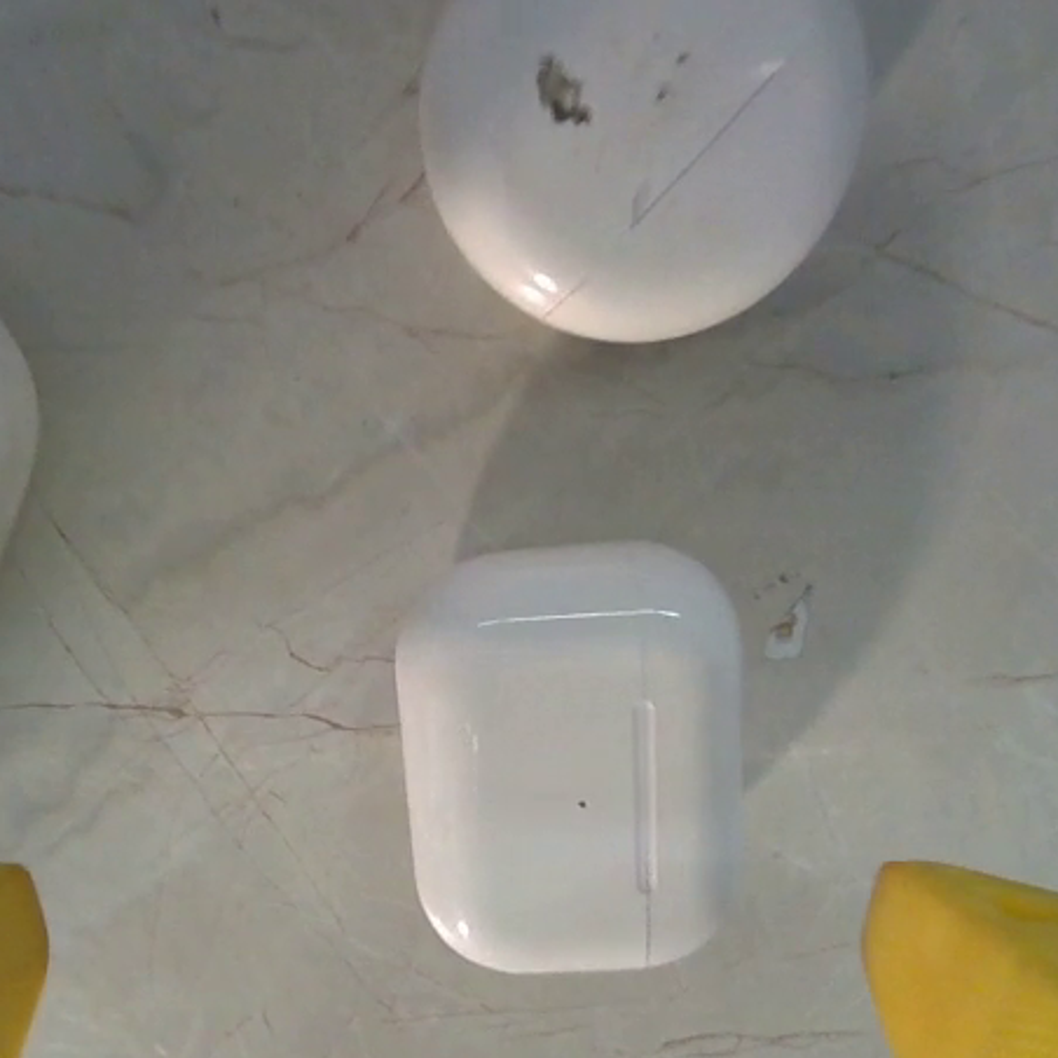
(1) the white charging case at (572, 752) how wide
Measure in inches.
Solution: 1.7 in
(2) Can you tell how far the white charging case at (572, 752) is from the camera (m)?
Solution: 0.115 m
